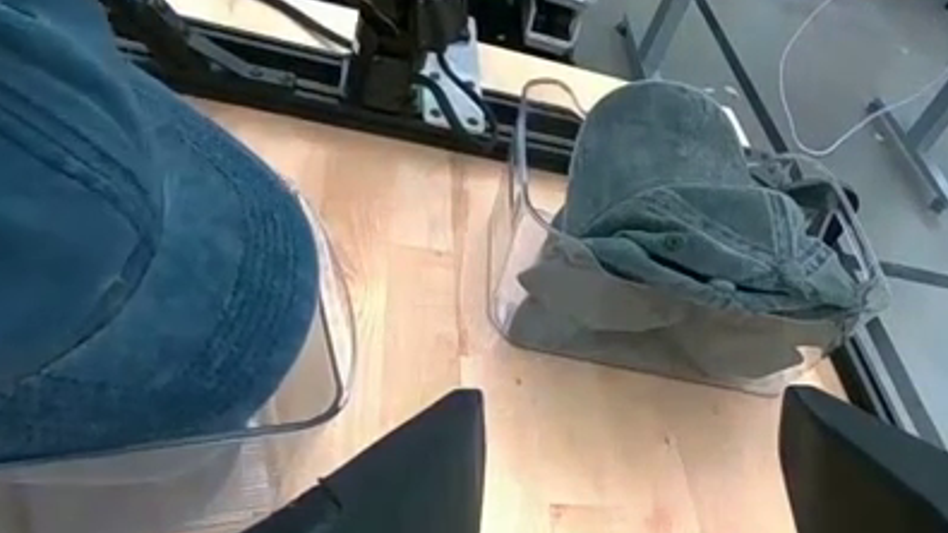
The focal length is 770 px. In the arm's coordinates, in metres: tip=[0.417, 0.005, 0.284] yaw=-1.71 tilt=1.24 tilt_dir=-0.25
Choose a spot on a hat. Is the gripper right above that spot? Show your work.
Hat: at (51, 267)
Where the gripper would land: below the picture
Offset right in the picture ≈ -0.128 m
Offset up in the picture ≈ 0.093 m
Picture right, in the arm's axes = (cos(yaw), sin(yaw)) = (cos(-1.71), sin(-1.71)) = (-0.139, -0.990)
Picture up, in the arm's axes = (-sin(yaw), cos(yaw)) = (0.990, -0.139)
Move = offset right × picture right + offset up × picture up = -0.128 × (-0.139, -0.990) + 0.093 × (0.990, -0.139) = (0.110, 0.114) m
Goal = tip + move = (0.417, 0.005) + (0.110, 0.114) = (0.527, 0.119) m
Length of the move = √(0.110² + 0.114²) = 0.158 m
Lined up (within 0.02 m)? 0.158 ≥ 0.02, so no
